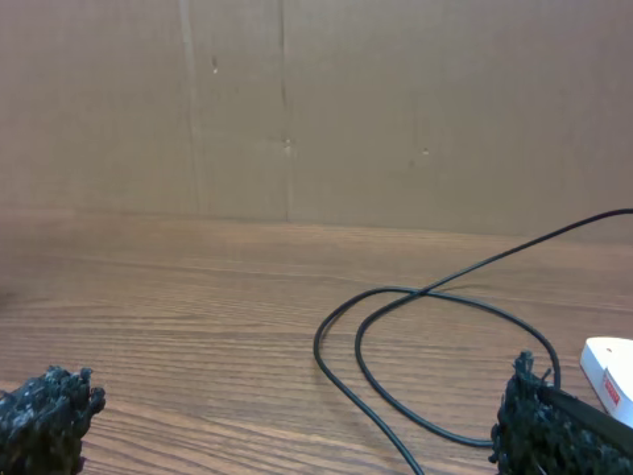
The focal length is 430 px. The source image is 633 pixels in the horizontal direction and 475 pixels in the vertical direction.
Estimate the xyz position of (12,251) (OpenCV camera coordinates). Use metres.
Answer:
(-0.429, 0.020, 0.581)

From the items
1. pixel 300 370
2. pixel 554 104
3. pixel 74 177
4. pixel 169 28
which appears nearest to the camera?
pixel 300 370

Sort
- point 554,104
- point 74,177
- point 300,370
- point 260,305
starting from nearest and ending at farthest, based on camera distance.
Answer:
point 300,370 → point 260,305 → point 554,104 → point 74,177

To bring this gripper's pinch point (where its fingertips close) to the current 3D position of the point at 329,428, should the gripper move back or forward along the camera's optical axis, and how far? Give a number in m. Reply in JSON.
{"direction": "forward", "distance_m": 0.217}

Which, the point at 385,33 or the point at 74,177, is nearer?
the point at 385,33

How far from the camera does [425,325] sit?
16.62 inches

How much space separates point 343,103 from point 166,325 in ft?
1.182

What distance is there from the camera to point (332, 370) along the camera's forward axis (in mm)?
368

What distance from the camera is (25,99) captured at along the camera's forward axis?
661 mm

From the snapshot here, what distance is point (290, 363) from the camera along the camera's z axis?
37.4cm

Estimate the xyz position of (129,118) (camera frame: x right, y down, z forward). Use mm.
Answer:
(-287, -183, 642)

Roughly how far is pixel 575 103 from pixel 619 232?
0.608ft

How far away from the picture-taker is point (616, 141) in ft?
1.750

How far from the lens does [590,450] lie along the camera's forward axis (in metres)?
0.070

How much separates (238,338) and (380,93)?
36.2 cm

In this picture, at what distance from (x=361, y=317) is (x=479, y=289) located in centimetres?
14.3

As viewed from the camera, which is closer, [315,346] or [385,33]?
[315,346]

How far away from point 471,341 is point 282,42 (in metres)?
0.430

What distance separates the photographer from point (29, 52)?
629 millimetres

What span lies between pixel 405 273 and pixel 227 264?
0.220 m

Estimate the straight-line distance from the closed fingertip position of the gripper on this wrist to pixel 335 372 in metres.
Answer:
0.282

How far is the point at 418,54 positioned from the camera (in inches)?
21.08

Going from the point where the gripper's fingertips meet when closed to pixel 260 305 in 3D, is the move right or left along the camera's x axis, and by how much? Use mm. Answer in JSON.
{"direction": "left", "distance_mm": 56}

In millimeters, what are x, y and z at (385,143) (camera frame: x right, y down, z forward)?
(94, -128, 586)

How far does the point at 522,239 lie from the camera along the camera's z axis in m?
0.594

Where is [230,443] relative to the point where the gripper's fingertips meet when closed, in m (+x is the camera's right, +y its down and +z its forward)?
(-0.057, 0.112, 0.205)

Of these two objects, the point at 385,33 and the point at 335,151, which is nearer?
the point at 385,33
